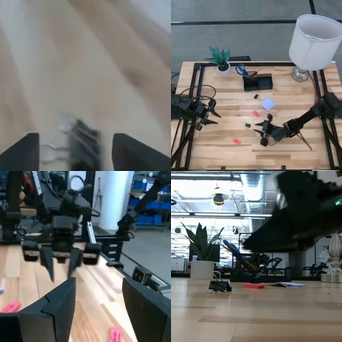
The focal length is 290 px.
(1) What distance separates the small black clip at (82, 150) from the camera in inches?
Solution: 6.9 inches.
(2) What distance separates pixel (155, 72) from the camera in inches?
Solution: 10.5 inches.
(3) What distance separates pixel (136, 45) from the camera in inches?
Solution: 11.9 inches.
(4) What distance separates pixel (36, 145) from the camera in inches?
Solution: 3.6 inches.
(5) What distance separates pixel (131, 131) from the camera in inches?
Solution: 8.3 inches.
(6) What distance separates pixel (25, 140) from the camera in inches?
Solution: 3.8 inches.
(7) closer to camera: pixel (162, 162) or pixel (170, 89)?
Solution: Pixel (162, 162).
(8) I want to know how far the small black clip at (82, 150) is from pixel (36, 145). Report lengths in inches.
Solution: 3.4 inches.
